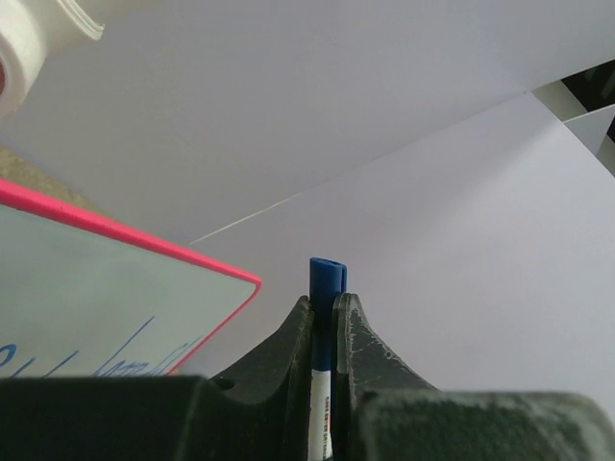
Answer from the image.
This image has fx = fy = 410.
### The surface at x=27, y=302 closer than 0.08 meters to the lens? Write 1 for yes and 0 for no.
0

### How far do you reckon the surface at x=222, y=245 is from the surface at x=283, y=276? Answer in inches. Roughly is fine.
7 inches

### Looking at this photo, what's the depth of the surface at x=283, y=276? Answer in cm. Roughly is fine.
88 centimeters

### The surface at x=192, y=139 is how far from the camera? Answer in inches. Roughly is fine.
28 inches

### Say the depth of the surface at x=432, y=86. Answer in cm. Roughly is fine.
80 centimeters

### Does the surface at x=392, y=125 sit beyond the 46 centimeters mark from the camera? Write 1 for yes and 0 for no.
1

